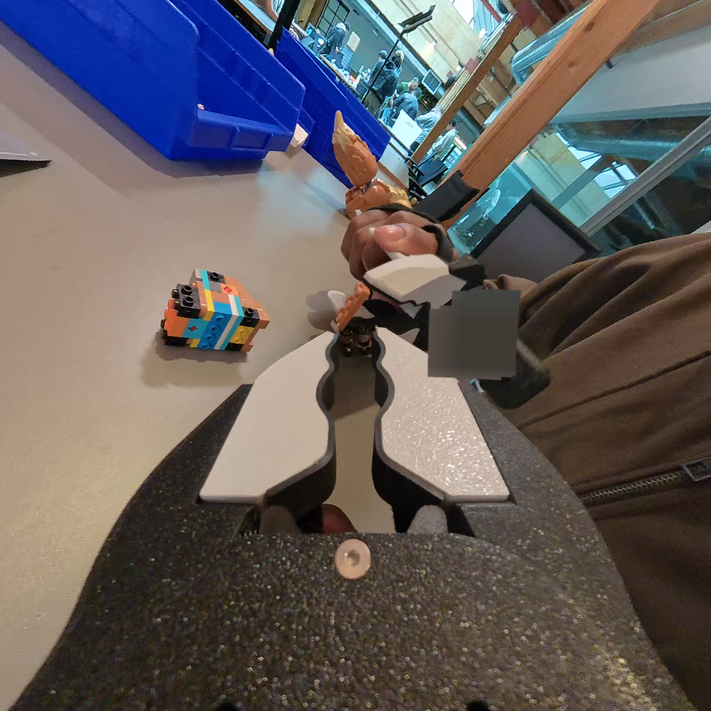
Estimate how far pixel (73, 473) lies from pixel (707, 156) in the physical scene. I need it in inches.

~163.3 inches

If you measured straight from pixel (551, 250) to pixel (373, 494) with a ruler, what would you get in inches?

~35.5 inches

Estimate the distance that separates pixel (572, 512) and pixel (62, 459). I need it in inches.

~6.5 inches

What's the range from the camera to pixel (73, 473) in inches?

~4.5 inches

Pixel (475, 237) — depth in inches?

~167.9 inches

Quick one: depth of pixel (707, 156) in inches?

~96.3 inches

